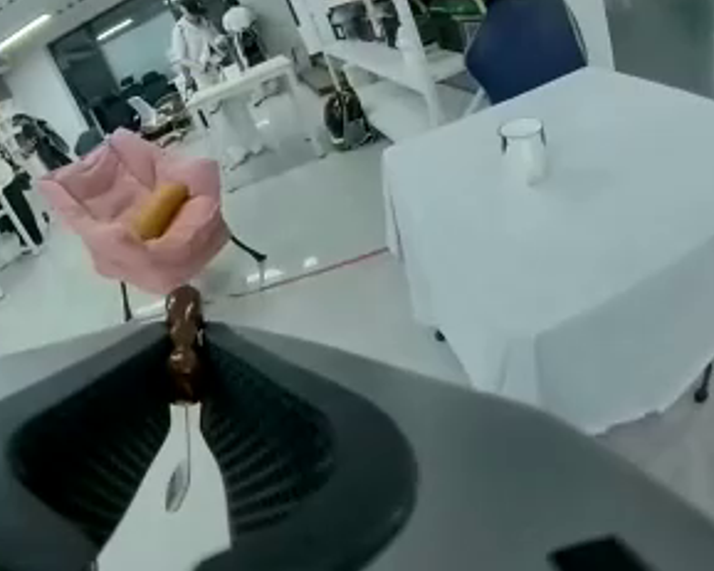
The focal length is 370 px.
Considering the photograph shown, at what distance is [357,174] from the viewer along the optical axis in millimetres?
2401

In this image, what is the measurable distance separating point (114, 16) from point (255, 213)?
151.85 inches

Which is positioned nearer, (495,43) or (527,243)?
(527,243)

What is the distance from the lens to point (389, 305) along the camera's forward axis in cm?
154.2

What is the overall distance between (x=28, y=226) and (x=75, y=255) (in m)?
0.988

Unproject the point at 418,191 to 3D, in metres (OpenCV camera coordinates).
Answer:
(0.130, -0.182, 0.782)

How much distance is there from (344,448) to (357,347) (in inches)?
53.84

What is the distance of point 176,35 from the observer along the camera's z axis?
7.877ft

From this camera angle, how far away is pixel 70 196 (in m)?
1.375

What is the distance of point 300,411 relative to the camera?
0.268 ft

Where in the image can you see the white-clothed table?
[643,243]

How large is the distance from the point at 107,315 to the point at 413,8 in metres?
2.441

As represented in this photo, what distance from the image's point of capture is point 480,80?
1384 mm

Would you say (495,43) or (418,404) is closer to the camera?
(418,404)

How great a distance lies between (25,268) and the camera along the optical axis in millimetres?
2642

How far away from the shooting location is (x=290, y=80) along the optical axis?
246.8 cm

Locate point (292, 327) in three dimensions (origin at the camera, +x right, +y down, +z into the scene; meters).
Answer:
(-0.249, 0.173, 1.569)

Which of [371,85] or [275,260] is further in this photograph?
[371,85]
